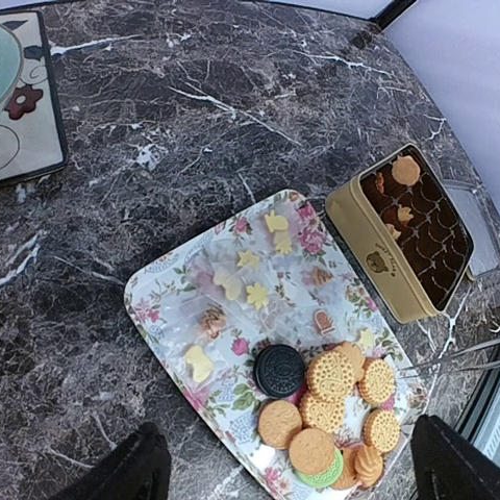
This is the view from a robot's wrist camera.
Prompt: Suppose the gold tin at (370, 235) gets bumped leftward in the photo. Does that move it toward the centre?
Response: Yes.

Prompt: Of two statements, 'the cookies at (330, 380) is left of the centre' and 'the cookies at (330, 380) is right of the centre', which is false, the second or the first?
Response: The first.

